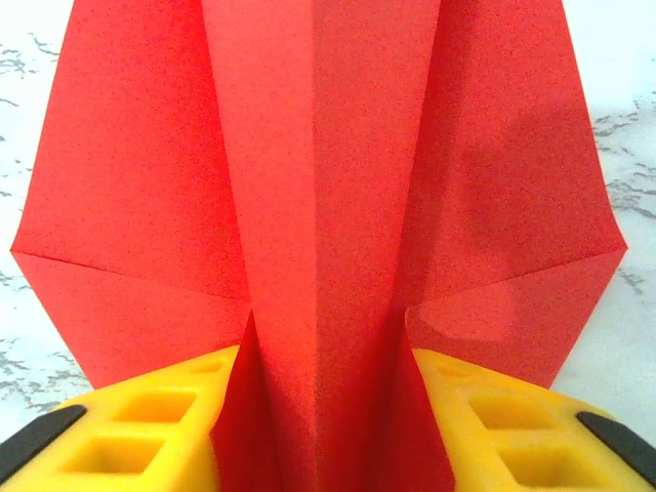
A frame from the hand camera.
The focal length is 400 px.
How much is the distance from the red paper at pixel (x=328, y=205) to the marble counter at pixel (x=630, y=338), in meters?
0.084 meters
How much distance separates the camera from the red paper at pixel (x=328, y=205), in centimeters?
5.8 centimeters
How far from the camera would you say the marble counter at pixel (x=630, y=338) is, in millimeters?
93 millimeters
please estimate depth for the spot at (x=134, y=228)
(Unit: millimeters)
83 millimeters
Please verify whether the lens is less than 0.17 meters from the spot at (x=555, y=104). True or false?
True
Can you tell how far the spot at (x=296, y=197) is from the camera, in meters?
0.058 meters
